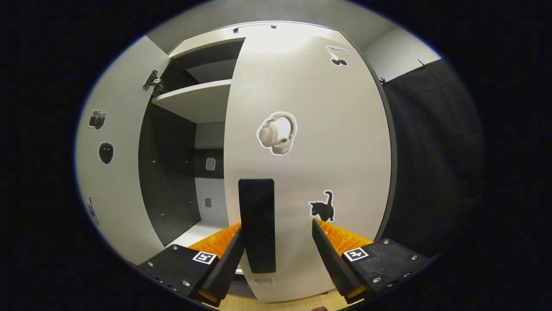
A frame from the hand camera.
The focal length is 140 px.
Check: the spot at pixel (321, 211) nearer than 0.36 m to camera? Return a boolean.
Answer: true
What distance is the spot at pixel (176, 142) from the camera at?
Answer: 0.329 m
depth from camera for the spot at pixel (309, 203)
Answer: 0.169 m
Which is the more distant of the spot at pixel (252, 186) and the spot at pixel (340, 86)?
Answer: the spot at pixel (340, 86)
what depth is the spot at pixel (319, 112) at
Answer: 0.173 m
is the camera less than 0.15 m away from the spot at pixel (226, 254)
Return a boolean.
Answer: true
